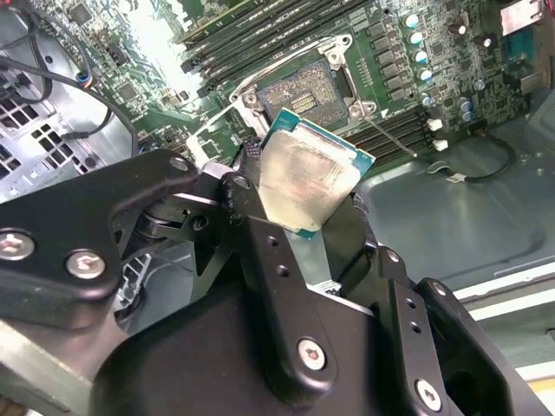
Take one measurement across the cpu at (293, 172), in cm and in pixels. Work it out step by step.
Physical size: about 4.1 cm
Edge pixels: (261, 155), (343, 199)
Size in the image = sqrt((343 - 261)^2 + (199 - 155)^2) = 93 px
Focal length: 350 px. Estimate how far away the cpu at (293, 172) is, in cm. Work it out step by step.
Depth = focal length * physical size / size in the image = 350 * 4.1 / 93 = 15.4 cm
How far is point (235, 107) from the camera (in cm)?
27.7
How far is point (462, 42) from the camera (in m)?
0.25
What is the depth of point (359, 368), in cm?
7.3
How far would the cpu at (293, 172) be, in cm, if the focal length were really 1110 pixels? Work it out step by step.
Depth = focal length * physical size / size in the image = 1110 * 4.1 / 93 = 48.9 cm
